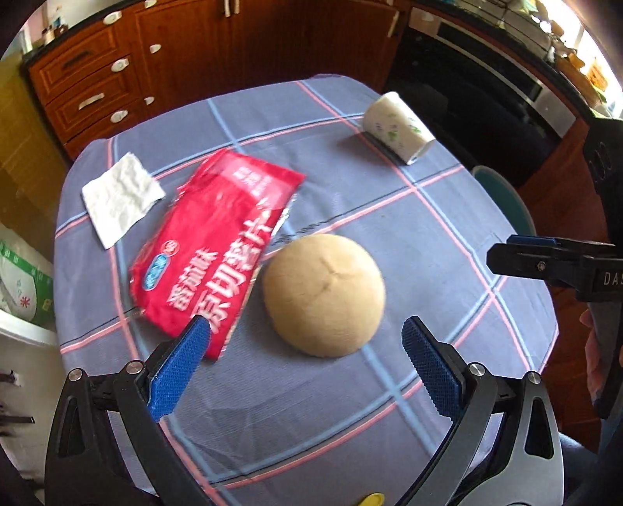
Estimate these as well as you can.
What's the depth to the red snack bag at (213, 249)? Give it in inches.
I'd estimate 7 in.

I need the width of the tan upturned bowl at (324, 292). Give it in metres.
I'd say 0.09 m.

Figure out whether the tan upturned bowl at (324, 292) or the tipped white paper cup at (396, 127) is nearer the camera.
That's the tan upturned bowl.

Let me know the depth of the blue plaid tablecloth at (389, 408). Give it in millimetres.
Somewhere near 153 mm.

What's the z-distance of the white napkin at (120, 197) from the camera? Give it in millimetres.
Around 208 mm.

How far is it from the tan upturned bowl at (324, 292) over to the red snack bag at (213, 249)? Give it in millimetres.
About 94 mm, straight-line.

